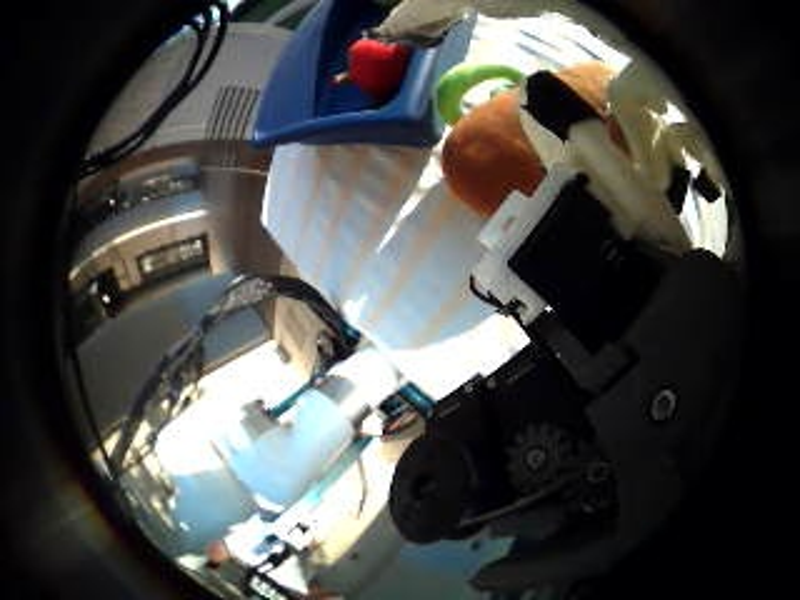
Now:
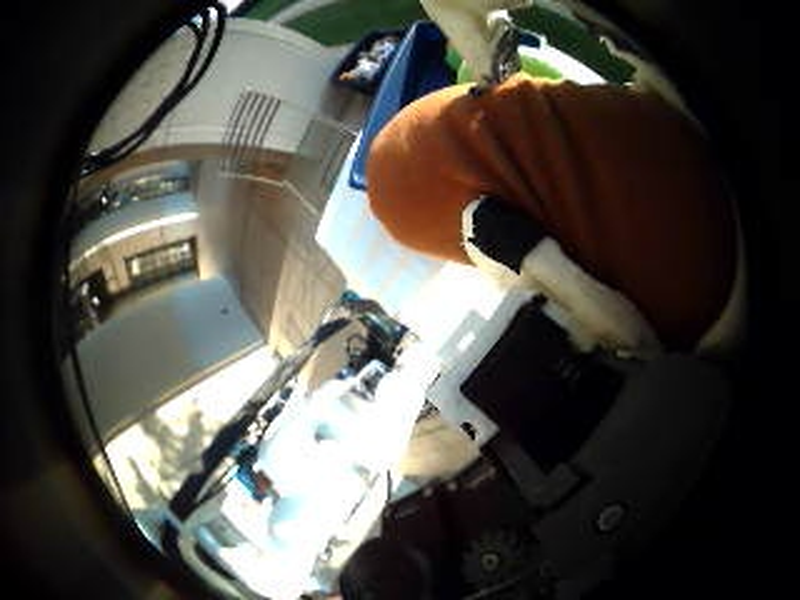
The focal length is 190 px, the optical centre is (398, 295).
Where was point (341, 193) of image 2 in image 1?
[273, 162]
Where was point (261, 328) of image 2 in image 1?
[266, 323]
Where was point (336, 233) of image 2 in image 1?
[276, 211]
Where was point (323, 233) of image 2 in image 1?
[266, 213]
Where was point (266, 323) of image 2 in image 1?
[270, 318]
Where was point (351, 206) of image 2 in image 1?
[286, 175]
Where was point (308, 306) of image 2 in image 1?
hidden
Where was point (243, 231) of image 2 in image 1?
[247, 226]
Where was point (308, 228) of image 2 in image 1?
hidden
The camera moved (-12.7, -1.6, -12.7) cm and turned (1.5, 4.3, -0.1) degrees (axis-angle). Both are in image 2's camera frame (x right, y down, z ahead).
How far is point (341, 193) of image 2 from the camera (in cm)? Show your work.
Same point in image 1: (273, 162)
Lens distortion: too large to triangulate
Depth ≈ 40.8 cm
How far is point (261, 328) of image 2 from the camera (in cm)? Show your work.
Same point in image 1: (266, 323)
Lens distortion: too large to triangulate
Depth ≈ 279.6 cm
